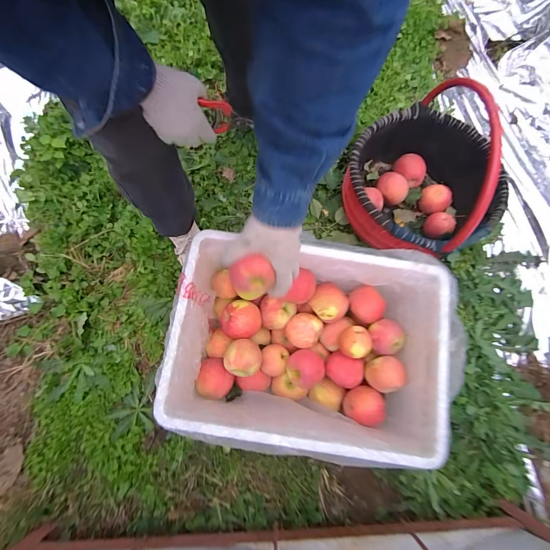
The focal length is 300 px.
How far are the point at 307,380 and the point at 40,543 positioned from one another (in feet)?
2.076

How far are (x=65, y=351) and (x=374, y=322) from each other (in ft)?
2.513

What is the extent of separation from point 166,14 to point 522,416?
1572 millimetres

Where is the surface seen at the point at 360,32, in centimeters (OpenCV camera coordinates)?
(7.1, -20.0, 25.1)

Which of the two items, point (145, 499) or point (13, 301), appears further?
point (13, 301)

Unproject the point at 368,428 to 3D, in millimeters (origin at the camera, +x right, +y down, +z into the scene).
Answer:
(183, 301, 598)

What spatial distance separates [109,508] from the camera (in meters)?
0.674

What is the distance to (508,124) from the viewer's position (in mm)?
1016

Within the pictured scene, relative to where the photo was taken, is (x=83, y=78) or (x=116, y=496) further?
(x=116, y=496)

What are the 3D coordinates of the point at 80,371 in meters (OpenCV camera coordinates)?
(-0.486, 0.241, 0.759)

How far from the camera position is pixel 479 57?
111.1cm

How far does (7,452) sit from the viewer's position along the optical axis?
730 millimetres

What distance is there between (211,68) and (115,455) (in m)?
1.141

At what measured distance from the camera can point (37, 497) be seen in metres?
0.691

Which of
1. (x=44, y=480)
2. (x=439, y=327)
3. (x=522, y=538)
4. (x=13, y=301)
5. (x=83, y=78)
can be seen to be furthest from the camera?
(x=13, y=301)

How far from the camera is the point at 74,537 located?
0.643m

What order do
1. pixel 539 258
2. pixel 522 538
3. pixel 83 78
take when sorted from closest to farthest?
pixel 83 78 → pixel 522 538 → pixel 539 258

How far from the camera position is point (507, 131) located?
3.341 feet

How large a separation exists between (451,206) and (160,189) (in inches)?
31.08

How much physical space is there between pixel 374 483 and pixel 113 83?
95.1cm

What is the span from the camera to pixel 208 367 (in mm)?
681

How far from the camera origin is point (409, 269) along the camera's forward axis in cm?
59.4
